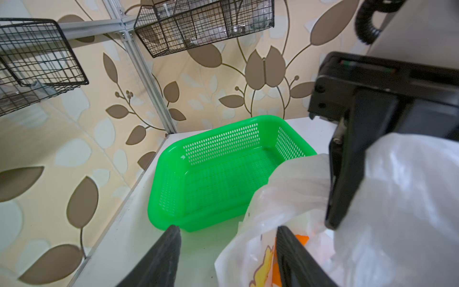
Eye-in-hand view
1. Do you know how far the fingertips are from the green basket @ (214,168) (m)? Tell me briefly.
The green basket is 0.419 m away.
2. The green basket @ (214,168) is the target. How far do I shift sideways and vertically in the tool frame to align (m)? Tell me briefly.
Move the gripper 0.046 m left and 0.209 m down.
